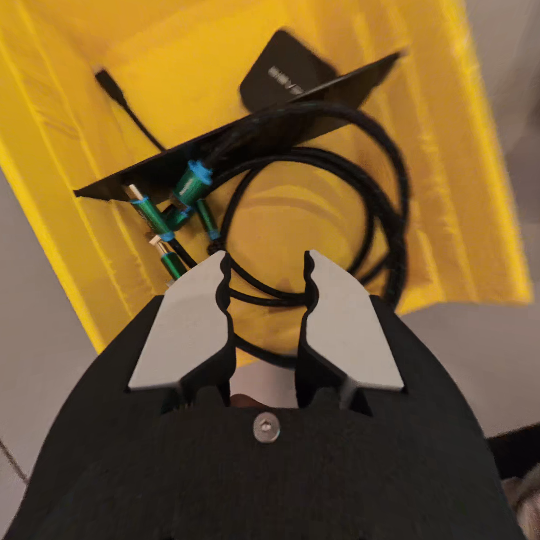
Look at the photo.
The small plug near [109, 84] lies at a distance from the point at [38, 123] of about 9 cm.
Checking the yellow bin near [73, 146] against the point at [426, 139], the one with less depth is the point at [426, 139].
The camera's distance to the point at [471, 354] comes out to 22 cm.
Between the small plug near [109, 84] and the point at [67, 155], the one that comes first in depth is the point at [67, 155].
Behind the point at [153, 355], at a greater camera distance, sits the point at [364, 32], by 7 cm.
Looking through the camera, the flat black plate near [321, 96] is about 13 cm away.
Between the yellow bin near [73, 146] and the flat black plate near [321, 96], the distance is 16 cm.
